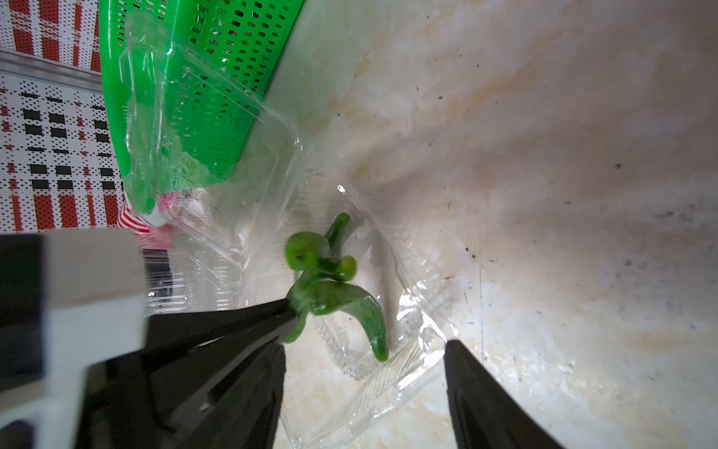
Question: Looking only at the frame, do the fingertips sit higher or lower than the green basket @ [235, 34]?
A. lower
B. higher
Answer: A.

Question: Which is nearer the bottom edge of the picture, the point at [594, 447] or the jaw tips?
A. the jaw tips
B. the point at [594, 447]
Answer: B.

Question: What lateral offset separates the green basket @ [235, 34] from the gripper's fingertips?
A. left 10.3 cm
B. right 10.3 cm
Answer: A.

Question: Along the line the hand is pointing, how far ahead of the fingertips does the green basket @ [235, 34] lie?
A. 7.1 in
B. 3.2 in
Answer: A.

